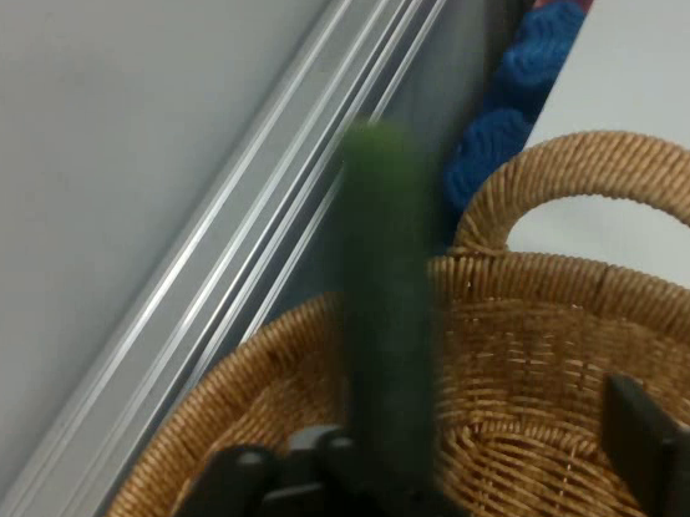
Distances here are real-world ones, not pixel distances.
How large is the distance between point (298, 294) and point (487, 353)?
0.723 ft

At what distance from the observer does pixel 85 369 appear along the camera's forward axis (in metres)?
0.442

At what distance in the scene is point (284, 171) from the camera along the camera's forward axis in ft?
1.599

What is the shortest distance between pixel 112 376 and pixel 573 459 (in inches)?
10.25

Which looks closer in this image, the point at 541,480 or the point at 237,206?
the point at 541,480

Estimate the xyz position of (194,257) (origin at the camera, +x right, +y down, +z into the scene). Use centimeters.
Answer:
(-9.2, -0.1, 46.4)

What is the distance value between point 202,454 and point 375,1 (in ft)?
1.272

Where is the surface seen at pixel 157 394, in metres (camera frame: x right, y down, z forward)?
(-0.103, 0.075, 0.419)

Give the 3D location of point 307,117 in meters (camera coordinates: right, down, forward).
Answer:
(-0.025, -0.094, 0.507)

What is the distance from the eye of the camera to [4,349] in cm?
41.0

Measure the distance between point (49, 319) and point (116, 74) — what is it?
14.2cm

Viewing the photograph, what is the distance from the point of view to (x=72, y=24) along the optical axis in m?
0.402

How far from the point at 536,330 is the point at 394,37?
13.07 inches

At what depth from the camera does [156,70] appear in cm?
45.4

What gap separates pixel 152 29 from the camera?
0.446 m

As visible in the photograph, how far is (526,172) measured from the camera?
25.2cm

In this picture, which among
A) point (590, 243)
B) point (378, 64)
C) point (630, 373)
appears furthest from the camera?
point (378, 64)

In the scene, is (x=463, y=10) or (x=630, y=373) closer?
(x=630, y=373)

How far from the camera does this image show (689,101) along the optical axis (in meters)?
0.406

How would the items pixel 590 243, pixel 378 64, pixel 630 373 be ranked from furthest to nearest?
pixel 378 64 → pixel 590 243 → pixel 630 373

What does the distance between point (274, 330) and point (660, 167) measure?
146mm

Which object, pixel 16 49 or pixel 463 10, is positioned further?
pixel 463 10

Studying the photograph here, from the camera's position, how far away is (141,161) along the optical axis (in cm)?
45.7
